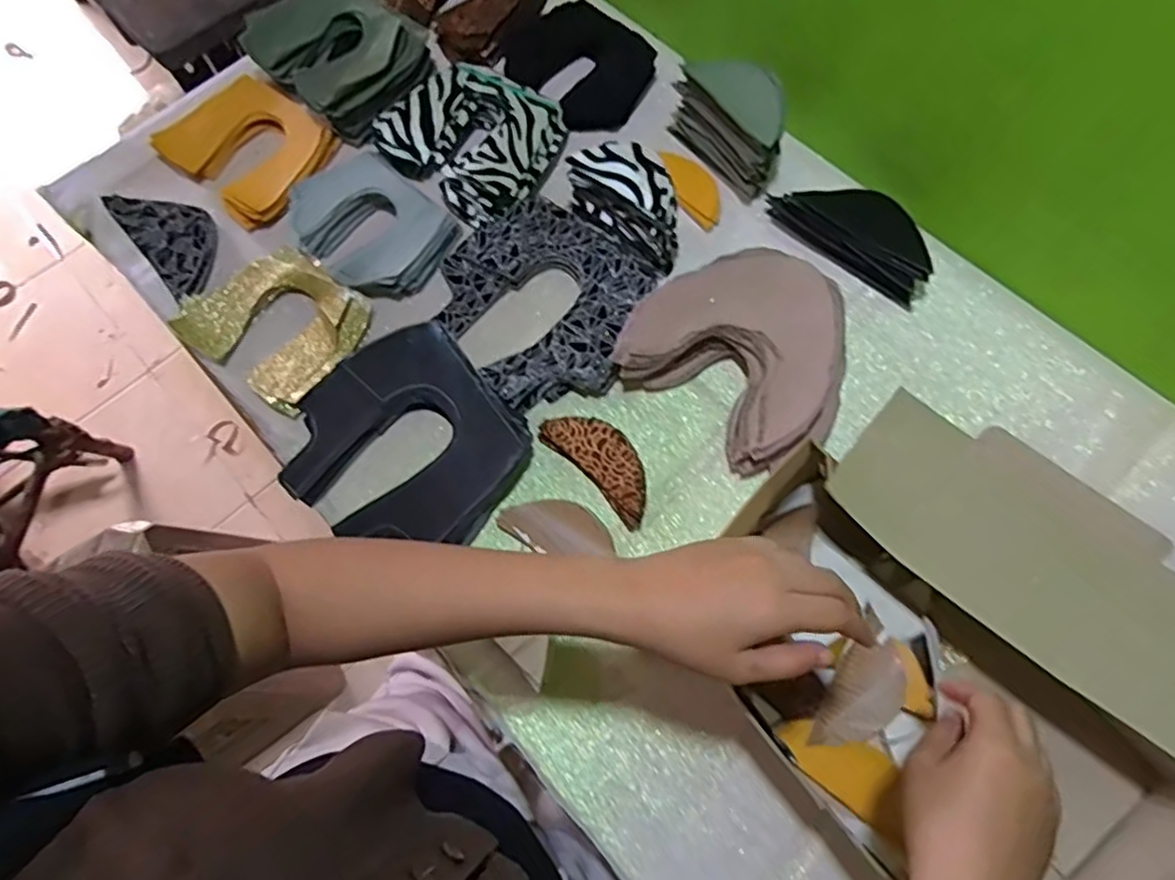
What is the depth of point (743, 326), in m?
0.58
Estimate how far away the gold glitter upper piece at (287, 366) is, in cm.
64.0
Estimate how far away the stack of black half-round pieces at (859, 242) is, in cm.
63.9
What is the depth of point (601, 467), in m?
0.57
